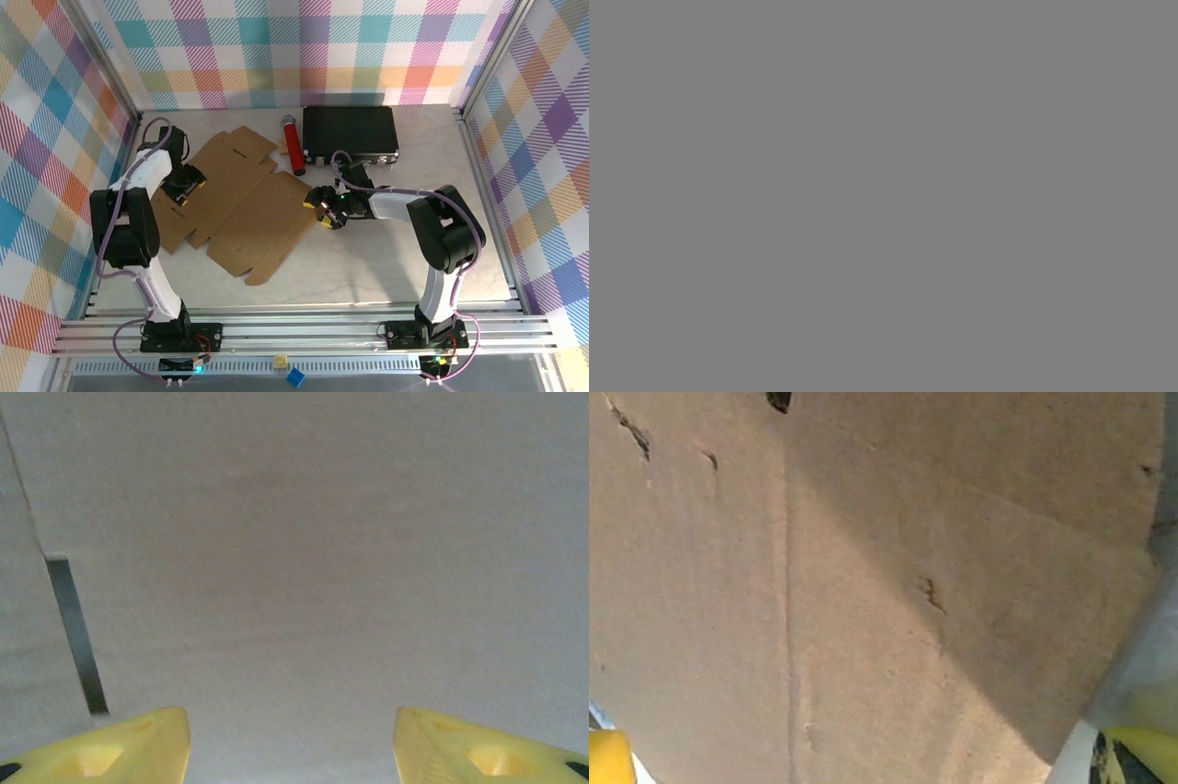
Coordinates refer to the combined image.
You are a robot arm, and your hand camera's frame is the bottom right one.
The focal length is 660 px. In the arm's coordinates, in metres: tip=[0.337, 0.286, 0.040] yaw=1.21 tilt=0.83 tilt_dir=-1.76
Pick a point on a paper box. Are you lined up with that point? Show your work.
Paper box: at (825, 448)
Going straight down, the gripper lands at: (952, 687)
Offset right in the picture ≈ -0.027 m
Offset up in the picture ≈ 0.034 m
Picture right, in the arm's axes = (cos(yaw), sin(yaw)) = (cos(1.21), sin(1.21)) = (0.353, 0.936)
Picture up, in the arm's axes = (-sin(yaw), cos(yaw)) = (-0.936, 0.353)
Move = offset right × picture right + offset up × picture up = -0.027 × (0.353, 0.936) + 0.034 × (-0.936, 0.353) = (-0.041, -0.013) m
New position = tip + move = (0.337, 0.286) + (-0.041, -0.013) = (0.296, 0.273) m
Distance to move = √((-0.041)² + (-0.013)²) = 0.043 m
Lined up (within 0.02 m)? 0.043 ≥ 0.02, so no
